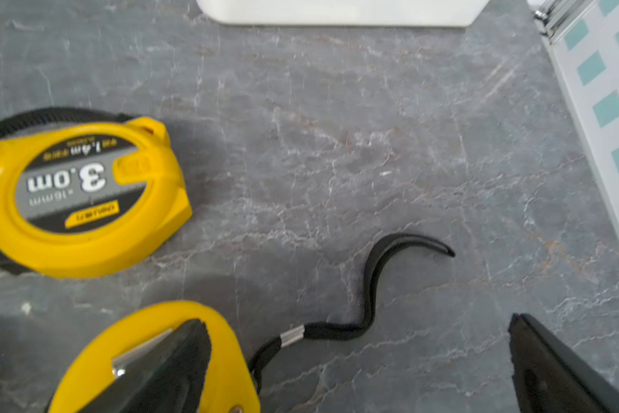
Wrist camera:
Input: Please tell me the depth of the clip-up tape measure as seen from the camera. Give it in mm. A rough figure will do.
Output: 118
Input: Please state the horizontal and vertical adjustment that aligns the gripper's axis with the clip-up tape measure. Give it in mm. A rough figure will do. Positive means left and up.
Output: 105, 24
